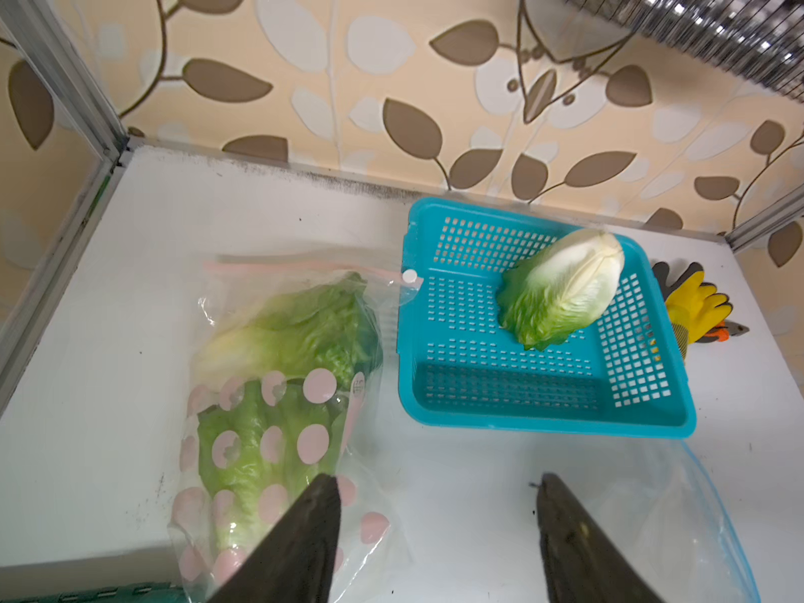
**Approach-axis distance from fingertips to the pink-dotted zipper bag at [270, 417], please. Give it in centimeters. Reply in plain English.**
The approach-axis offset between the TCP and the pink-dotted zipper bag at [270, 417] is 13.5 centimeters.

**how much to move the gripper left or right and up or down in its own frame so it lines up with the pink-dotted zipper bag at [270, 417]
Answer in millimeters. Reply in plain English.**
To line the gripper up with the pink-dotted zipper bag at [270, 417] in its own frame, it should move 132 millimeters to the left and 108 millimeters down.

